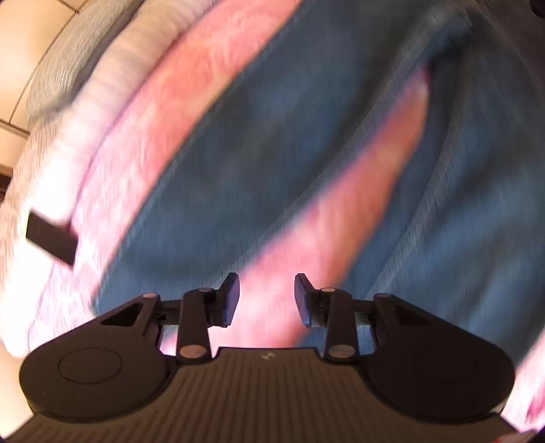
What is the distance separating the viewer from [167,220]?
0.287m

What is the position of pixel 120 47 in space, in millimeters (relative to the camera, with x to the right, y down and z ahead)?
(-286, -340, 339)

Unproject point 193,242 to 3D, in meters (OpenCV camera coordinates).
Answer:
(-0.081, 0.019, 0.266)

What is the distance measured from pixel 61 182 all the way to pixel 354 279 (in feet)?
1.779

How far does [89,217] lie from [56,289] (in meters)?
0.230

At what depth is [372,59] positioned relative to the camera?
20.9 centimetres

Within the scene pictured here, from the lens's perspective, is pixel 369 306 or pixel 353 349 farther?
pixel 369 306

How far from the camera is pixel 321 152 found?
0.734ft

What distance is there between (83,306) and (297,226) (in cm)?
40.8

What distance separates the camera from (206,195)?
0.269 meters

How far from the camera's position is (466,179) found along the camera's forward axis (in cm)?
15.8

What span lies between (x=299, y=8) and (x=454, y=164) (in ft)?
0.981

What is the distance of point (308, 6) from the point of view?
10.07 inches

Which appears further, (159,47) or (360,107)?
(159,47)

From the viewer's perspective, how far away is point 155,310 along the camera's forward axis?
0.087 m

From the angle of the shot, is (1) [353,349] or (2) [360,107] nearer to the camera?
(1) [353,349]

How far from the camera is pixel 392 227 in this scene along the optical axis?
0.183 metres

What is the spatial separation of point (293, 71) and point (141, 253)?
11.26 inches

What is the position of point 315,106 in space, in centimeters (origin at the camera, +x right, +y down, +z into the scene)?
(4.6, -11.6, 23.1)

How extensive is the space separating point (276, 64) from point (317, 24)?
0.082 meters

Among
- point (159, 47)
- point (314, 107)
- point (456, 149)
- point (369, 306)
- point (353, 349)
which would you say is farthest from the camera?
point (159, 47)

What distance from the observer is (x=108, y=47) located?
332 mm

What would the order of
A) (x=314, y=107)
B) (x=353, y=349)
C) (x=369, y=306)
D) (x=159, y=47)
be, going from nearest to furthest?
(x=353, y=349), (x=369, y=306), (x=314, y=107), (x=159, y=47)
